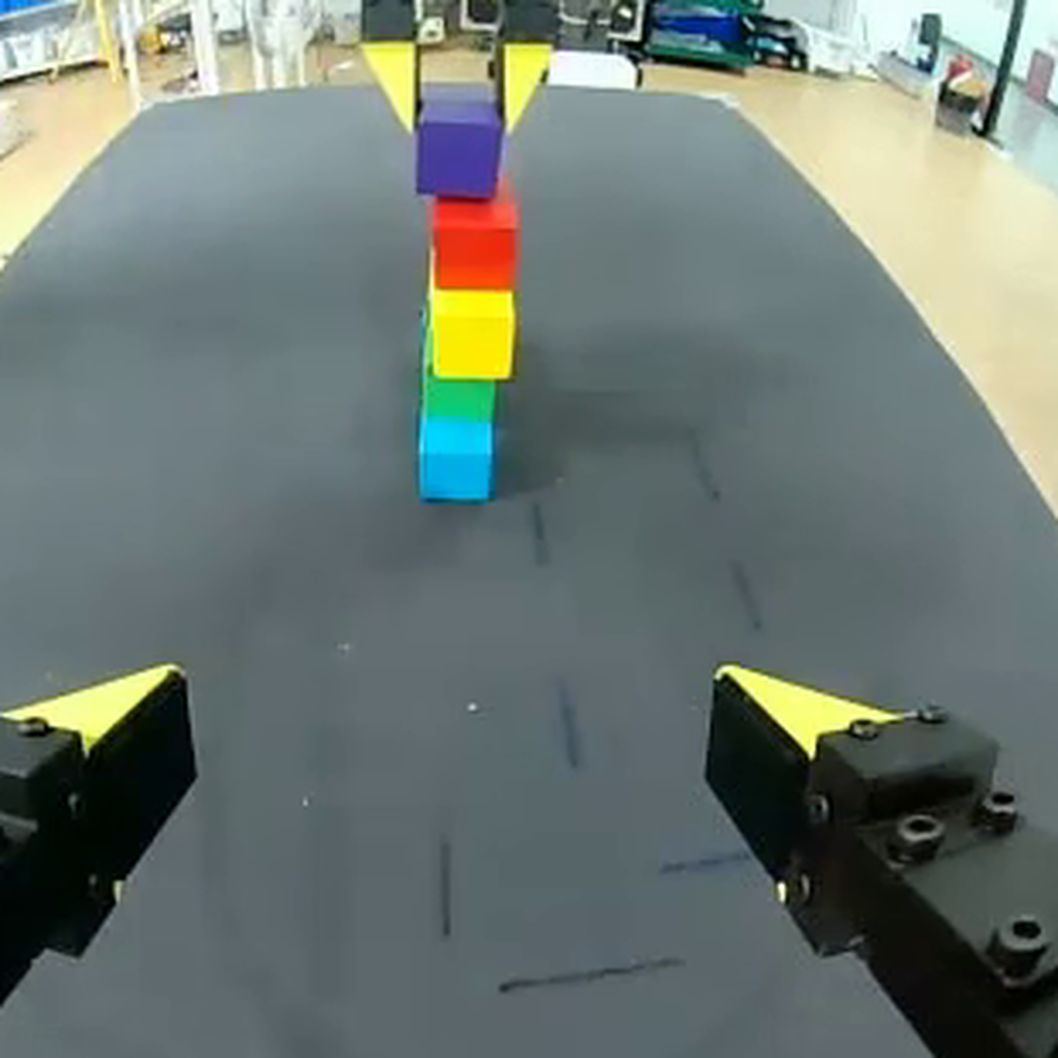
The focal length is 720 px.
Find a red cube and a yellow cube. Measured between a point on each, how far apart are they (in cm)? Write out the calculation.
Red cube: at (472, 230), depth: about 25.8 cm
Yellow cube: at (472, 322), depth: about 26.6 cm
Offset in the image plane: about 3.3 cm
Depth offset = 26.6 - 25.8 = 0.8 cm
Straight-line distance = sqrt(offset in the image plane^2 + depth offset^2) = sqrt(3.3^2 + 0.8^2) = 3.4 cm
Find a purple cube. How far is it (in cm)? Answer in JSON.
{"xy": [459, 124], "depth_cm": 24.2}
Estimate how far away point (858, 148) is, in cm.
293.2
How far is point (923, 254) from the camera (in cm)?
218.6
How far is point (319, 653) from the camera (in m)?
0.258
